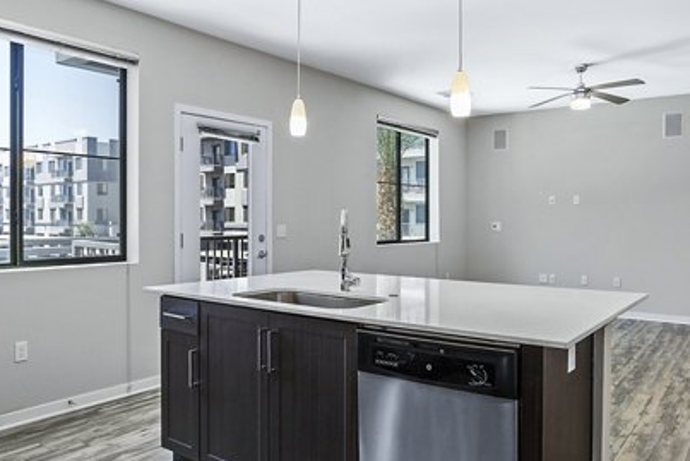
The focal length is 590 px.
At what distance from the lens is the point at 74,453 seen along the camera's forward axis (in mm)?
3155

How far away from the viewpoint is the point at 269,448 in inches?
100

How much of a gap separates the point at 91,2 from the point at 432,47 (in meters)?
2.70

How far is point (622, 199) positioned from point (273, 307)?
607 cm

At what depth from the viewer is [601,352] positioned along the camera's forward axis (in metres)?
2.31

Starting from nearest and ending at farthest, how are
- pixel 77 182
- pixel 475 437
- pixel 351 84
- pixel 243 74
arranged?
pixel 475 437, pixel 77 182, pixel 243 74, pixel 351 84

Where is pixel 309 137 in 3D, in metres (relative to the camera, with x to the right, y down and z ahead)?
(-0.35, -0.90, 5.72)

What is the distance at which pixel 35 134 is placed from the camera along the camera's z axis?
149 inches

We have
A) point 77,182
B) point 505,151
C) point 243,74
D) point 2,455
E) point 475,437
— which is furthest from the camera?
point 505,151

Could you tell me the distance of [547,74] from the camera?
5.93 m

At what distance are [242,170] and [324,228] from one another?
1143 mm

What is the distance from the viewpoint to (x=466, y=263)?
8565 mm

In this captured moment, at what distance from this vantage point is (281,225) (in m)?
5.39

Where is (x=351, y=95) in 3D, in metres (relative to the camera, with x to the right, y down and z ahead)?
(0.08, -1.45, 6.29)

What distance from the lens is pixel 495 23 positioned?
4.43 meters

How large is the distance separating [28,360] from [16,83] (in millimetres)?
1721

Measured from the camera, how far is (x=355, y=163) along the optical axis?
249 inches

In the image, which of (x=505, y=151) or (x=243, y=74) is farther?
(x=505, y=151)

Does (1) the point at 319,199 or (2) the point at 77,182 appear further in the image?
(1) the point at 319,199

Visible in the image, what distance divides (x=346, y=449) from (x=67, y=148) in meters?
2.87

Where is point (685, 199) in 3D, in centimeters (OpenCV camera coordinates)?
(399, -36, 681)

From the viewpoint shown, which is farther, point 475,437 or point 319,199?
point 319,199

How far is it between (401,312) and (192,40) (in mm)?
3247
